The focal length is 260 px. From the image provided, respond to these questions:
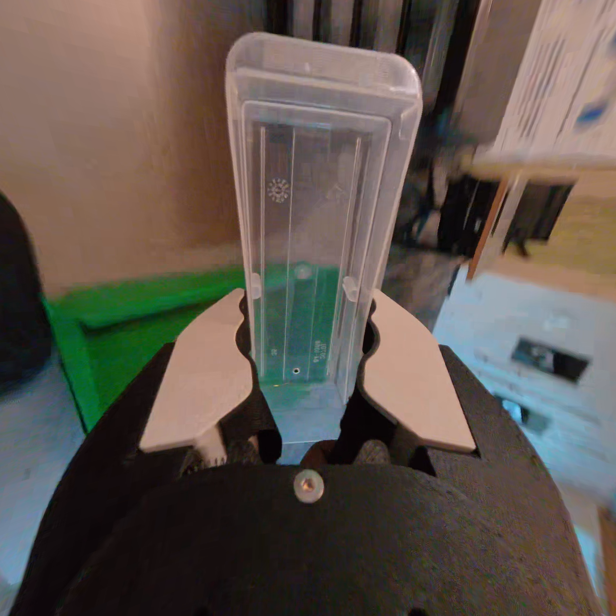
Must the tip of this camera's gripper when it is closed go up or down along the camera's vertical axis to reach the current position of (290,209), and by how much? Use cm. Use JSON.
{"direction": "up", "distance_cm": 2.9}

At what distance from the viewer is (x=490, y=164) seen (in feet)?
1.292

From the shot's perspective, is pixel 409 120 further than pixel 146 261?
No

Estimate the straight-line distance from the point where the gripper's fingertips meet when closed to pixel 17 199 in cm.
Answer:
23.0

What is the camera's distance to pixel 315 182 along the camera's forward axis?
0.308 feet

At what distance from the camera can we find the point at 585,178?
1.157ft

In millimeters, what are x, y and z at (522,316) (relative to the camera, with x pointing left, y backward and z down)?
(-3176, -3833, 126)

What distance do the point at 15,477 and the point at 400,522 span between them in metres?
0.380

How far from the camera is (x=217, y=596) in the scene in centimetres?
3.8

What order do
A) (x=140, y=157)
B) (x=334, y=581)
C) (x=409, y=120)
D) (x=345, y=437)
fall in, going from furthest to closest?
(x=140, y=157) > (x=345, y=437) > (x=409, y=120) > (x=334, y=581)

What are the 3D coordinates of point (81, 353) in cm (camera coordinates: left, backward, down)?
(18.4, -21.0, 3.7)

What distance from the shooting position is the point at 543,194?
6.067ft

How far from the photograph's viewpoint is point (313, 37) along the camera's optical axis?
249 mm

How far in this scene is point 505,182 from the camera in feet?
4.223

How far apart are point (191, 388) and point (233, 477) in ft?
0.103

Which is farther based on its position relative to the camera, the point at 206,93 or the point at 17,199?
the point at 206,93

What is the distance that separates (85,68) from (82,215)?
0.349ft

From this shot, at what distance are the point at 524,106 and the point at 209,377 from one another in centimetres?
52.4

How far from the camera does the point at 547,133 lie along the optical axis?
355 mm

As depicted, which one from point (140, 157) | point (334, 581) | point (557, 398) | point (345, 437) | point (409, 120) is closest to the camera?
point (334, 581)

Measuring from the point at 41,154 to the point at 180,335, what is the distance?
219mm

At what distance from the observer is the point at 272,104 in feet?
0.254

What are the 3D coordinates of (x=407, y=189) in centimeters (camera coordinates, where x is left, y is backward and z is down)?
(-82.2, -212.6, -97.8)

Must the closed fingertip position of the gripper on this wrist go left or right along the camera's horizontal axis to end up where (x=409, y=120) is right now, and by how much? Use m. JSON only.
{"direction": "right", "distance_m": 0.031}

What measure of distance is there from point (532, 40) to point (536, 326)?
181.18 inches

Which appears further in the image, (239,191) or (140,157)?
(140,157)

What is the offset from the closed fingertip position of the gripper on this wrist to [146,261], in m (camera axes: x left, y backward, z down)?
(0.167, -0.123, -0.039)
